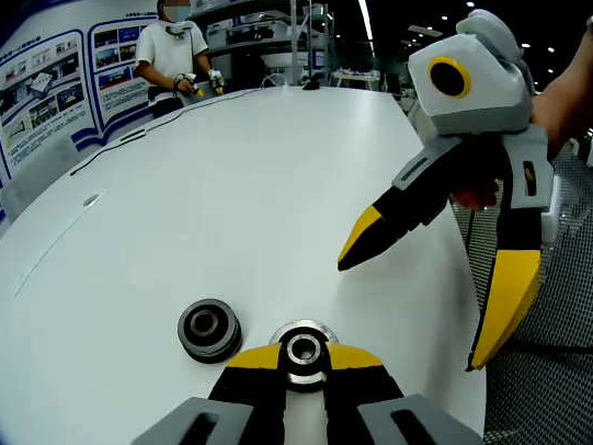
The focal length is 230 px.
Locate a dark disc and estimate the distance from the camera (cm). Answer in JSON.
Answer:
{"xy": [208, 328], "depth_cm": 13.2}

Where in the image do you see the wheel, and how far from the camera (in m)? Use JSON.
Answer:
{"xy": [304, 350], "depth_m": 0.123}

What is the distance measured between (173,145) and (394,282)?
0.566 m

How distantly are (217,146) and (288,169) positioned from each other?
0.207 metres

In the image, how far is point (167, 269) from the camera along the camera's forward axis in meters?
0.195

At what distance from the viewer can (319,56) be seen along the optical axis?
3.026 metres

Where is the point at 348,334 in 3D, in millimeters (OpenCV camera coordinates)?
(35, 76, 143)

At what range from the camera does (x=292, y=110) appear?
27.63 inches

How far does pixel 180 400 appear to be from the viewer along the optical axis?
103 mm

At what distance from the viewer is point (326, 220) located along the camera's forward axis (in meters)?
0.241

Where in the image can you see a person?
(174, 50)

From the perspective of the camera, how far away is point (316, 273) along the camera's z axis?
0.187 m

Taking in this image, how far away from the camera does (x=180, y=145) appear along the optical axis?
1.632 feet

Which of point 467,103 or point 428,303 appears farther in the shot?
point 428,303

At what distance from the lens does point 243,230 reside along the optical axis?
9.19 inches

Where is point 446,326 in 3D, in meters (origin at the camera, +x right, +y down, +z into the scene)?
(0.115, 0.077, 0.137)

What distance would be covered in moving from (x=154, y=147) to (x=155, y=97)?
1.004 m

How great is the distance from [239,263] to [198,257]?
44mm

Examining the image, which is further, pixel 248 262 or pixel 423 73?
pixel 248 262

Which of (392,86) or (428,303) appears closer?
(428,303)
